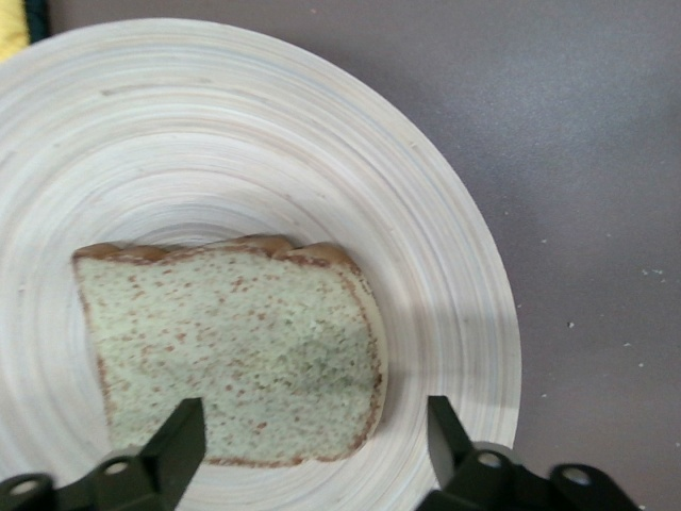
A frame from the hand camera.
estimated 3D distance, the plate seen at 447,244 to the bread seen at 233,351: 105 millimetres.
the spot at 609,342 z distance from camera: 201 millimetres.
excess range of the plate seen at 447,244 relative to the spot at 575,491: 79 millimetres.
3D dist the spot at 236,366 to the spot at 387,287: 77 millimetres.
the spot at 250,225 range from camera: 193 millimetres.
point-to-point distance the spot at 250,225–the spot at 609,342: 184 millimetres.
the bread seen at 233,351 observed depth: 185 millimetres.
